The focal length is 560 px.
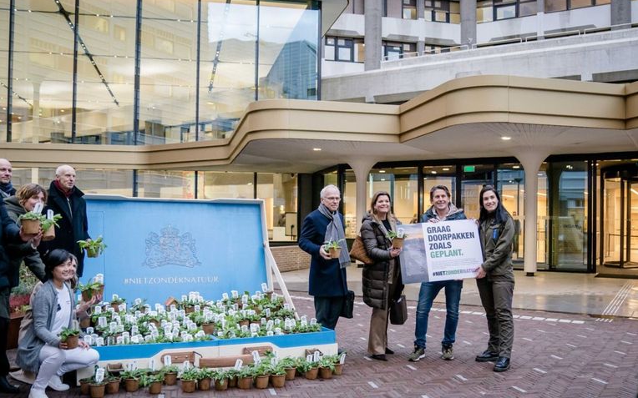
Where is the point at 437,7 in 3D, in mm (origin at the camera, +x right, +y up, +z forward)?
(7800, 12526, 36653)

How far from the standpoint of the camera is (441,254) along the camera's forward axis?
20.6 ft

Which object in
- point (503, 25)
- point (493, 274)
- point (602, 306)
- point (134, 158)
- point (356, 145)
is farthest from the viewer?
point (503, 25)

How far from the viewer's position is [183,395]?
5190 mm

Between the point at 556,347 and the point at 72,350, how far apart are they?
18.6ft

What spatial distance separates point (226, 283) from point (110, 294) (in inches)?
57.0

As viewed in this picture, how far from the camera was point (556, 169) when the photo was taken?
17.1 metres

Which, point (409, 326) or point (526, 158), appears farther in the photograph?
point (526, 158)

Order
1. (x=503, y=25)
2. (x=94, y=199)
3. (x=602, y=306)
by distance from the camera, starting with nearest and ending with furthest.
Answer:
(x=94, y=199) → (x=602, y=306) → (x=503, y=25)

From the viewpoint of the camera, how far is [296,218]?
23453 mm

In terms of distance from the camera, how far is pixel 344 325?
8588 mm

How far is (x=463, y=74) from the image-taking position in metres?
19.9

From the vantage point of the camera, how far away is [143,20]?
1988 centimetres

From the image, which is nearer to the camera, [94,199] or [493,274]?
[493,274]

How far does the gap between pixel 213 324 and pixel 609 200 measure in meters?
14.4

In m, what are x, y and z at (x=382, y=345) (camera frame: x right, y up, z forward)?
(0.73, -1.69, 6.46)

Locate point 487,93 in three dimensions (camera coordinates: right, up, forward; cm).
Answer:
(328, 205, 1090)

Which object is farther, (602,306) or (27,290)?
(602,306)

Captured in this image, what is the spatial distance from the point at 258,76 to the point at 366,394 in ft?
53.7

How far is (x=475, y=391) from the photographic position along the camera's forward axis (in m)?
5.28

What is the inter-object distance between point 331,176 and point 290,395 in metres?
17.1

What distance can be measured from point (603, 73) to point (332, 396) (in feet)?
54.3

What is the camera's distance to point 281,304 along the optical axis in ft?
22.8
